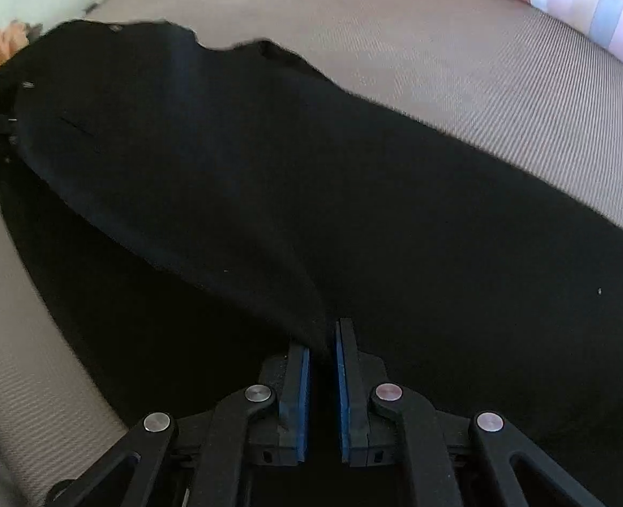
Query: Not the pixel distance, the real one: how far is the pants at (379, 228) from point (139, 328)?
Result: Approximately 0.118 m
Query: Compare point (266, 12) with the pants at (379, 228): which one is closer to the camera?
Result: The pants at (379, 228)
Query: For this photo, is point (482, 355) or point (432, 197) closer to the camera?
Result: Point (482, 355)
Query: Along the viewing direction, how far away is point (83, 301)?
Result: Approximately 0.142 m
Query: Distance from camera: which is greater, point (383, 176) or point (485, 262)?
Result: Point (383, 176)
